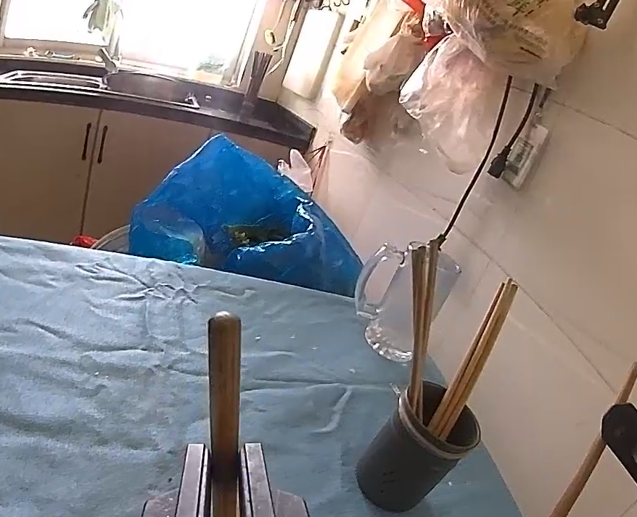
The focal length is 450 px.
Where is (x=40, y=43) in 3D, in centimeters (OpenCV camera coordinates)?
(-114.6, -104.4, 155.4)

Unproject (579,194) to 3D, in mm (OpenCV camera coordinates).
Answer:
(397, -112, 588)

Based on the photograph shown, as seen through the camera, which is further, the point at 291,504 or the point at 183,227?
the point at 183,227

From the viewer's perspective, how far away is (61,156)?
1.270m

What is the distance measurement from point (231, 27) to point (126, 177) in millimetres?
934

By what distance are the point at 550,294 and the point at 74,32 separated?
6.606 feet

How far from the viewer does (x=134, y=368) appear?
1.283 feet

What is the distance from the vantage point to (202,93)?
1811 mm

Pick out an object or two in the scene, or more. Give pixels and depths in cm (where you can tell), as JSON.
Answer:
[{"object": "blue cloth", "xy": [12, 408], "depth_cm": 28.5}, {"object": "blue plastic bag", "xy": [244, 227], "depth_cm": 91.8}, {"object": "brown wooden chopstick", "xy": [223, 379], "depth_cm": 10.2}, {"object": "dark round holder", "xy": [418, 462], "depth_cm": 33.8}, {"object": "glass mug", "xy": [403, 307]}]

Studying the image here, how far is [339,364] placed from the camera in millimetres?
542

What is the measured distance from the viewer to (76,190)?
1.343 metres

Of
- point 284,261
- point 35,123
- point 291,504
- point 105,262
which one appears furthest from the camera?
point 35,123

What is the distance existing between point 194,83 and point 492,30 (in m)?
1.512

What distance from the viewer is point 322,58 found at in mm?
1501

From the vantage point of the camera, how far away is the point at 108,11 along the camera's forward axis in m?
1.402

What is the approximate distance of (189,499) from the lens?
0.085 metres

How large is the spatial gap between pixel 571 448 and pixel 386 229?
2.139 feet

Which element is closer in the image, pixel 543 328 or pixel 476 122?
pixel 543 328
